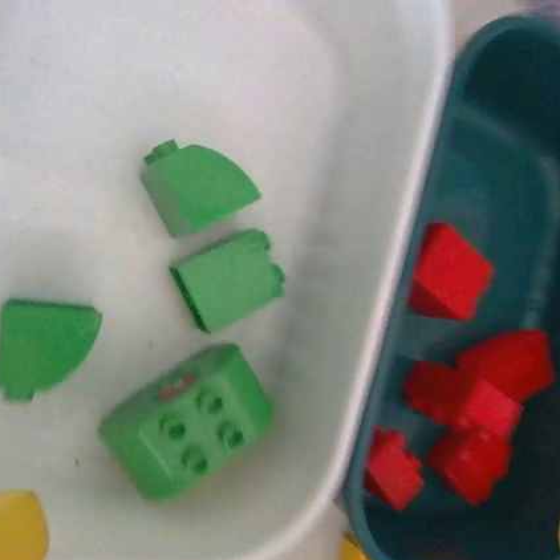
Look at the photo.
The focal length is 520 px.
Input: Suppose a robot must pull the green lego seen at (178, 430), not push it, so it ends up further off-centre in the image. Which side of the green lego seen at (178, 430) should the gripper hold, right or left?
Output: left
Input: With x growing to the right, is centre_x minus the green lego seen at (178, 430)'s x greater than zero?
Output: yes
